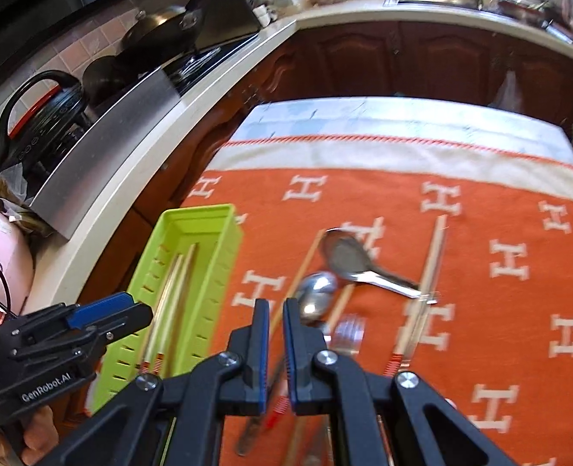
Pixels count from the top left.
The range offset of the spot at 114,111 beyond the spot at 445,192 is 6.7 centimeters.
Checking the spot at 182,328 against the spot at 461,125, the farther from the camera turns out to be the spot at 461,125.
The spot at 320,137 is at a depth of 39.5 centimeters.
